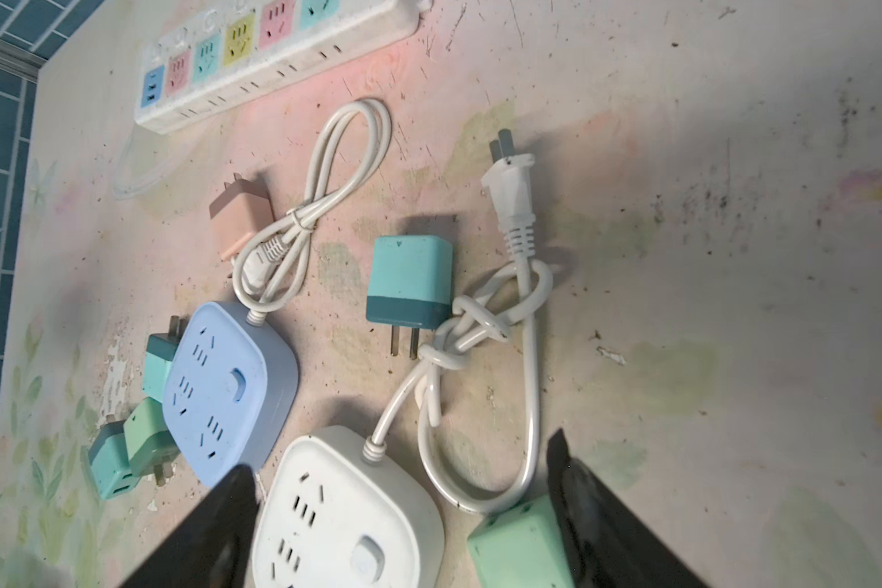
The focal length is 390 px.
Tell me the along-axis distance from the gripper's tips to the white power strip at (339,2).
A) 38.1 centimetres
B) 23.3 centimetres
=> B
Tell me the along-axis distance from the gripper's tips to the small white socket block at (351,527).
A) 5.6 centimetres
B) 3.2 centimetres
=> A
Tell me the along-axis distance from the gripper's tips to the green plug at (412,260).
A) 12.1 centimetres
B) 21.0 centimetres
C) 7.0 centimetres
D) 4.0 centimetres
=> A
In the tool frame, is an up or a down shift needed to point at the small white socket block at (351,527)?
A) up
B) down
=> B
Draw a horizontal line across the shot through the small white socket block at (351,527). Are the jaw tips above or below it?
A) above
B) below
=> A
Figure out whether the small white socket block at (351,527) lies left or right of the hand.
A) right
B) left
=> B
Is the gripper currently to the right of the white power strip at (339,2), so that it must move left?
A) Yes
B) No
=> A
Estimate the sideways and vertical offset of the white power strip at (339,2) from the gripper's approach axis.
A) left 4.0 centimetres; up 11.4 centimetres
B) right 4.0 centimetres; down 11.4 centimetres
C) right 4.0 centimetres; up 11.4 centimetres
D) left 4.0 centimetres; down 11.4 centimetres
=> A
